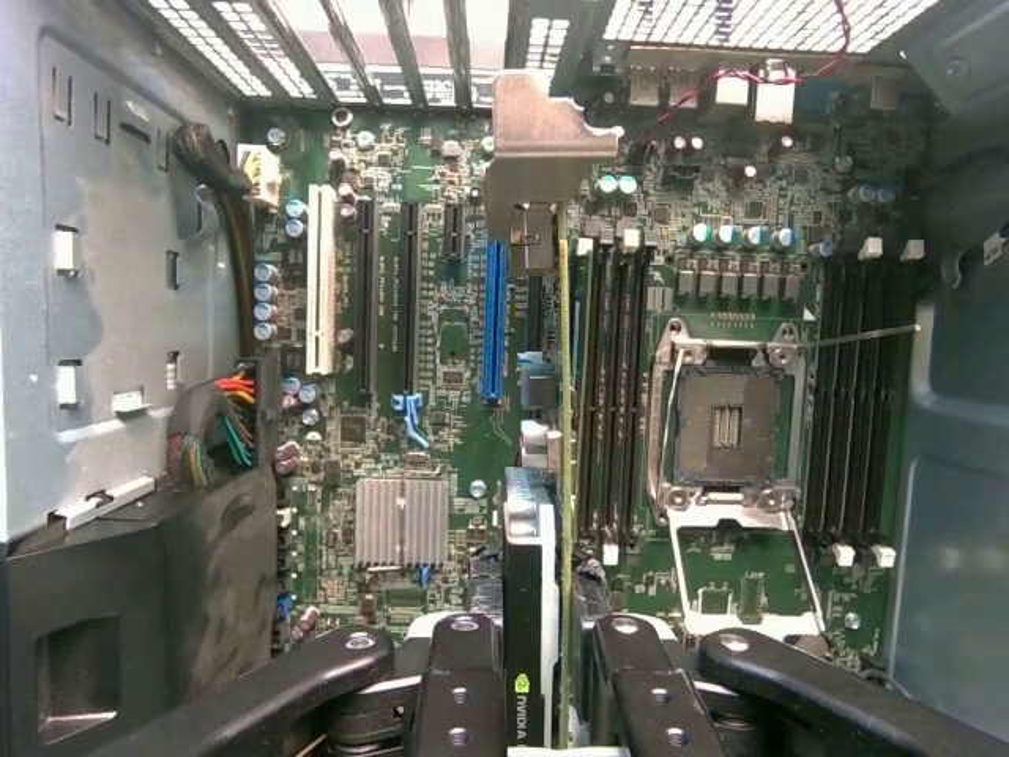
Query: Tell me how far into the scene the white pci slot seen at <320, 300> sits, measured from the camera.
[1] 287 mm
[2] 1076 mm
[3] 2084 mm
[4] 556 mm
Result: 1
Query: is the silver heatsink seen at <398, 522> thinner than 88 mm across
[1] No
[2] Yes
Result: 2
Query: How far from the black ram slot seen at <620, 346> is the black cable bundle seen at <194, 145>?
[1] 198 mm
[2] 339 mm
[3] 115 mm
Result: 1
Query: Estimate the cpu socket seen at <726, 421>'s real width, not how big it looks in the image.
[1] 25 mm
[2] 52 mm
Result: 2
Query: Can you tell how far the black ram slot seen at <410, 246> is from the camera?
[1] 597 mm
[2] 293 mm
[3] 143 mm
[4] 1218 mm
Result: 2
